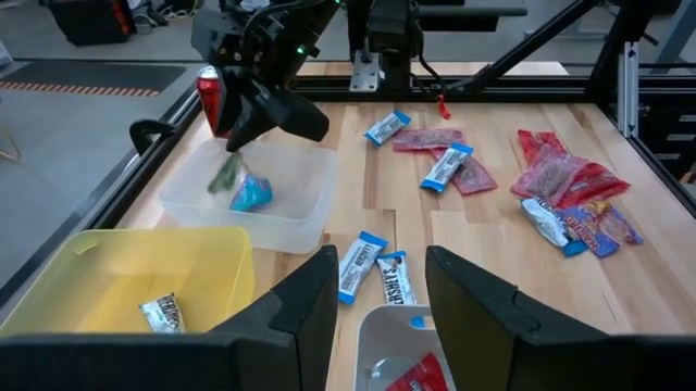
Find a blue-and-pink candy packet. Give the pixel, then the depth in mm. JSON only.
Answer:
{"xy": [249, 192], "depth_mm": 447}

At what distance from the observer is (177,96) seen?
8.394ft

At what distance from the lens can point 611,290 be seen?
35.7 centimetres

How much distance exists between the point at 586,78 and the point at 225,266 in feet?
2.283

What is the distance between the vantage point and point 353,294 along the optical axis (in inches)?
14.07

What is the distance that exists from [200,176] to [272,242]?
0.493 feet

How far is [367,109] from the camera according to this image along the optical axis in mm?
642

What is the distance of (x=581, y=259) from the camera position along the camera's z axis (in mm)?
387

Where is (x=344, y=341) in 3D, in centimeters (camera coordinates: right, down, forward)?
(-0.6, 13.4, 33.0)

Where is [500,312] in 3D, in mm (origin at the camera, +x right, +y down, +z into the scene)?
(28, 21, 65)

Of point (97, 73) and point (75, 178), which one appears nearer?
point (75, 178)

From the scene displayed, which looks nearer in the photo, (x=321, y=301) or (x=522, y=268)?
(x=321, y=301)

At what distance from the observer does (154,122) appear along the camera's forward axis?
22.31 inches

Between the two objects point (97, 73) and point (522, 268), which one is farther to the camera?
point (97, 73)

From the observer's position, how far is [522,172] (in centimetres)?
49.7

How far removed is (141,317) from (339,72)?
574 mm

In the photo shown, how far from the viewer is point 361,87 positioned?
2.153 ft

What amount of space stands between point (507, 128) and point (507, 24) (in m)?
0.446
